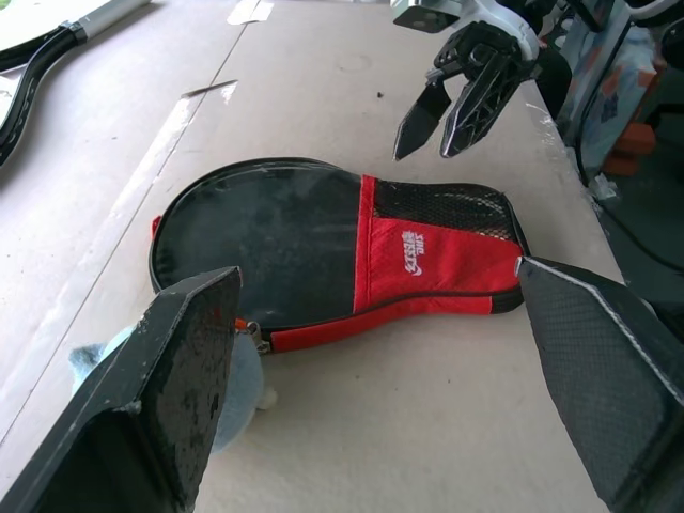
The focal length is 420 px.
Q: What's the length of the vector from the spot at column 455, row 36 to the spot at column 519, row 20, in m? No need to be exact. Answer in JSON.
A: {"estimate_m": 0.04}
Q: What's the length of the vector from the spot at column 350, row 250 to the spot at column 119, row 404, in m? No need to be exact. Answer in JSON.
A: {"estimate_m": 0.24}
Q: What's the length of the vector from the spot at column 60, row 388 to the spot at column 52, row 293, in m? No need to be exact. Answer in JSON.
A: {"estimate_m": 0.08}
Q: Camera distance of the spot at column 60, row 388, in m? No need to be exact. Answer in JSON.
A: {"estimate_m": 0.25}
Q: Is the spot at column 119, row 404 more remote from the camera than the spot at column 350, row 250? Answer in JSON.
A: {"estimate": false}
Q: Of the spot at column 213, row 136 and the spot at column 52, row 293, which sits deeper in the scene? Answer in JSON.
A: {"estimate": "spot at column 213, row 136"}
